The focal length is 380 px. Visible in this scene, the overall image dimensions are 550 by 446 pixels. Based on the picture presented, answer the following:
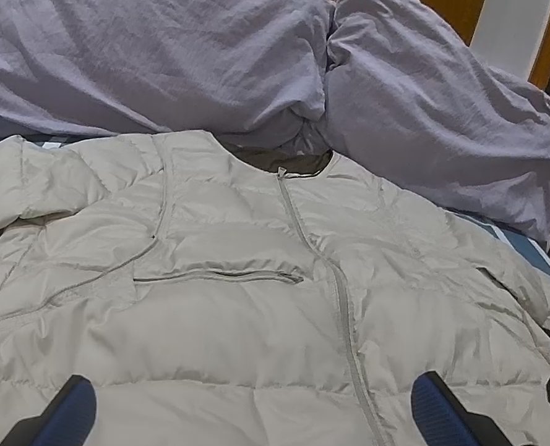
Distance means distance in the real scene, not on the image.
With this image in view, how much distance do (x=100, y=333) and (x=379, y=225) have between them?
350mm

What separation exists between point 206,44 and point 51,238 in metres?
0.38

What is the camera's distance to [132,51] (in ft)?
1.63

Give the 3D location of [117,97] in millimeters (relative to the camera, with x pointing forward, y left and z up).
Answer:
(512, 230, 193)

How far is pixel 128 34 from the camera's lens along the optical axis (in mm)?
489

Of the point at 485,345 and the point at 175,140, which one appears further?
the point at 175,140

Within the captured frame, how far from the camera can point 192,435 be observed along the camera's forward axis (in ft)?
0.52

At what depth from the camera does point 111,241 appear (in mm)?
294

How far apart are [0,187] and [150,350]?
23.9 cm

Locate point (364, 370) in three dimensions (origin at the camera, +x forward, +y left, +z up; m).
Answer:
(0.235, -0.061, -0.097)

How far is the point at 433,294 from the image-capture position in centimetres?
31.7

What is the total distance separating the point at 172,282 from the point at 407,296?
192mm

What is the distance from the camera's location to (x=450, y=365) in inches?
10.05

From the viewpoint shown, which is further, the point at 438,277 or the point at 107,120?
the point at 107,120

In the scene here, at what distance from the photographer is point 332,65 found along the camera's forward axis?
0.61 meters

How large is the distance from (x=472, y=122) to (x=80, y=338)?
0.66 meters

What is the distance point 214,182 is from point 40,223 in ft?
0.67

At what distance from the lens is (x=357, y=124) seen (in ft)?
1.94

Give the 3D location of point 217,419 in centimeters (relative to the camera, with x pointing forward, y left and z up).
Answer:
(17.3, 2.9, -9.9)

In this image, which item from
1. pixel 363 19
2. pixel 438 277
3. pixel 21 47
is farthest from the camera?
pixel 363 19

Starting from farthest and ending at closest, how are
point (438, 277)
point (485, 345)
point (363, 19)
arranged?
point (363, 19), point (438, 277), point (485, 345)

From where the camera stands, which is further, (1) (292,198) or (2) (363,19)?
(2) (363,19)

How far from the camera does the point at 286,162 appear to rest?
54.9 cm
